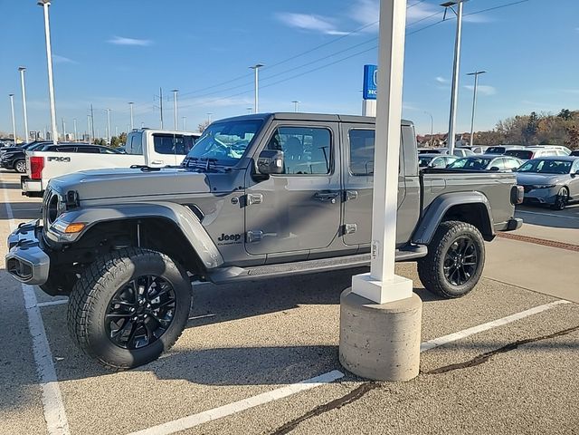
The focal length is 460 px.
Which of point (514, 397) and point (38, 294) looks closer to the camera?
point (514, 397)

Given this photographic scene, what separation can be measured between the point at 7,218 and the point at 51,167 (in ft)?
4.86

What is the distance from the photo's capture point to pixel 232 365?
3582 mm

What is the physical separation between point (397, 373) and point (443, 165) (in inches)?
654

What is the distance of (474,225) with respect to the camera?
5742mm

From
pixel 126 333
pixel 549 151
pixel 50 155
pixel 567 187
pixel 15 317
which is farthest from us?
pixel 549 151

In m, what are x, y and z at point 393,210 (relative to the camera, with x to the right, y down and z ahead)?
(0.76, -0.05, 3.39)

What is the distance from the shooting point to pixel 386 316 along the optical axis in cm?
322

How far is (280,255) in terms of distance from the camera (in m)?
4.22

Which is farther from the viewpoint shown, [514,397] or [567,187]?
[567,187]

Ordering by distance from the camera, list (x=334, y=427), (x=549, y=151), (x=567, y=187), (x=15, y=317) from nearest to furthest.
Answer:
(x=334, y=427)
(x=15, y=317)
(x=567, y=187)
(x=549, y=151)

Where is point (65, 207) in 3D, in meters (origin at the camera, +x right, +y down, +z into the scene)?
(-1.69, -0.08, 3.49)

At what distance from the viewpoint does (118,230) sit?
12.6 ft

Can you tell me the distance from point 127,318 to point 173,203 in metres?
0.95

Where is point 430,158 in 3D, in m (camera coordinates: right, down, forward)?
(6.07, -2.56, 19.88)

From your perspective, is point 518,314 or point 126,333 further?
point 518,314

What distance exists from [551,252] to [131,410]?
7.43 m

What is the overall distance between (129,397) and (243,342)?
3.76ft

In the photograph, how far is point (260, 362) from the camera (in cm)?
364

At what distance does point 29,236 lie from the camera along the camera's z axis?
159 inches

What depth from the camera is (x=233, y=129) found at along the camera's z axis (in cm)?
458

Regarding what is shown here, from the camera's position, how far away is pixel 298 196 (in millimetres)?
4242

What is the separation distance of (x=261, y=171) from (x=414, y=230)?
2.01 meters
